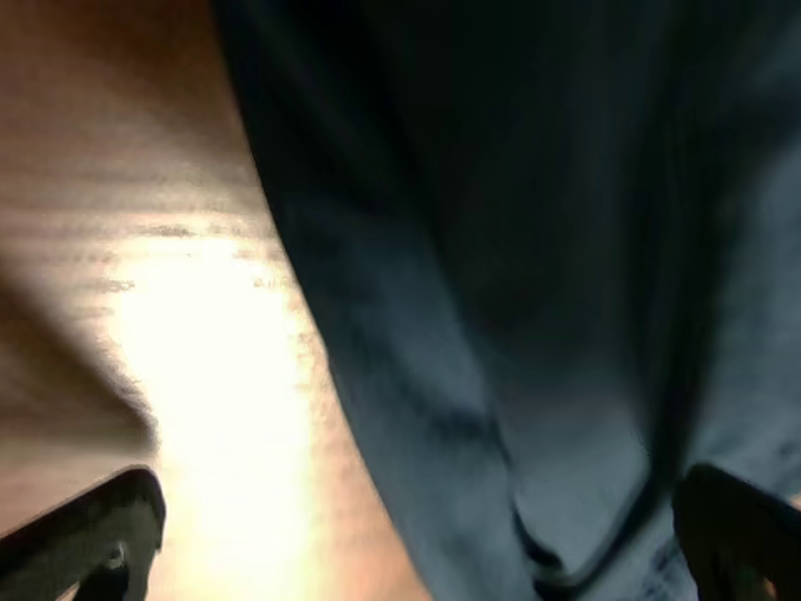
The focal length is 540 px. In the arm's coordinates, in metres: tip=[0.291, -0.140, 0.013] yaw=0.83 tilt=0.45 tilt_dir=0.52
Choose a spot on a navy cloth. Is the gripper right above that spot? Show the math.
Navy cloth: pixel (583, 251)
Where the gripper would land: (368, 406)
Gap right in the picture ≈ 0.049 m
Gap up in the picture ≈ 0.025 m
Picture right, in the arm's axes = (cos(yaw), sin(yaw)) = (cos(0.83), sin(0.83)) = (0.675, 0.738)
Picture up, in the arm's axes = (-sin(yaw), cos(yaw)) = (-0.738, 0.675)
Move = gap right × picture right + gap up × picture up = 0.049 × (0.675, 0.738) + 0.025 × (-0.738, 0.675) = (0.015, 0.053) m
Goal = tip + move = (0.291, -0.140) + (0.015, 0.053) = (0.306, -0.087) m
Distance to move = √(0.015² + 0.053²) = 0.055 m
Lined up (within 0.02 m)? 0.055 ≥ 0.02, so no
